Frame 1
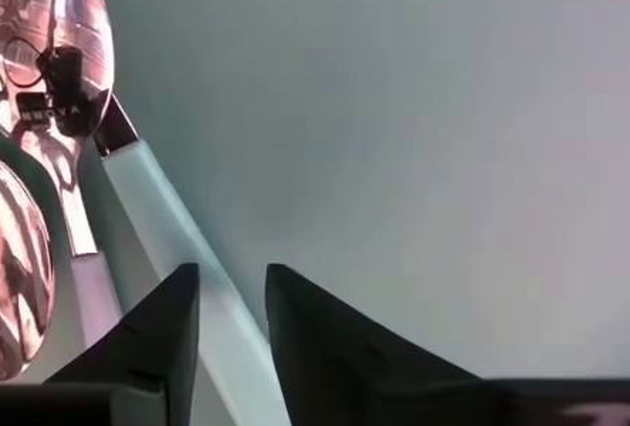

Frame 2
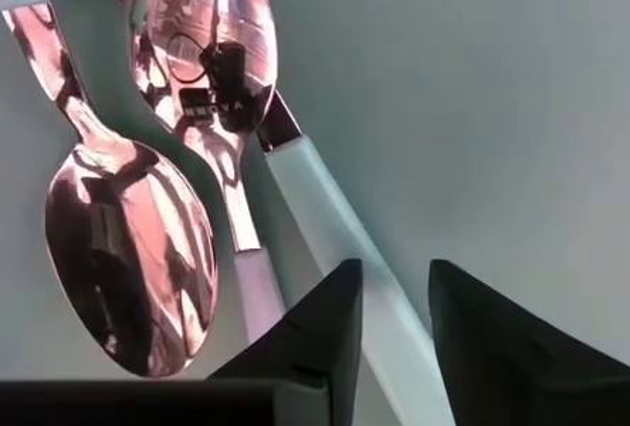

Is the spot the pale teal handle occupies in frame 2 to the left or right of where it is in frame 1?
Right.
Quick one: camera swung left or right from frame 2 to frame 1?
Right.
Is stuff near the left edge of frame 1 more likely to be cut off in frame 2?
No.
